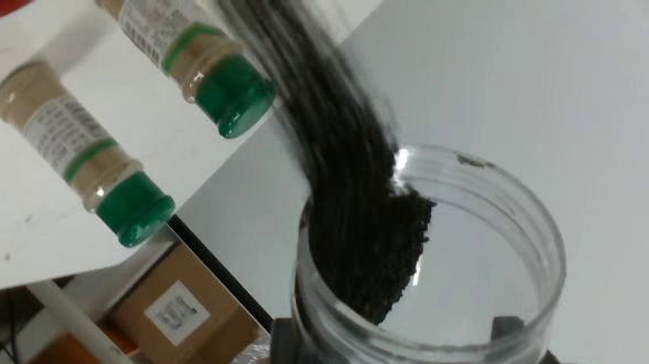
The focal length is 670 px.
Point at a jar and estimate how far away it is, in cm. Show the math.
Position in the image: (173, 32)
Edge pixels: (164, 73), (215, 25)
Size in pixels = √((215 − 164)² + (73 − 25)²) = 70 px
Actual size ≈ 3.3 cm
Distance = focal length × actual size / size in pixels = 670 × 3.3 / 70 = 31.6 cm
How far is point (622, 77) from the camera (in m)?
0.827
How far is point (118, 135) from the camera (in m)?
0.501
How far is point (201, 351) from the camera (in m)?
1.308
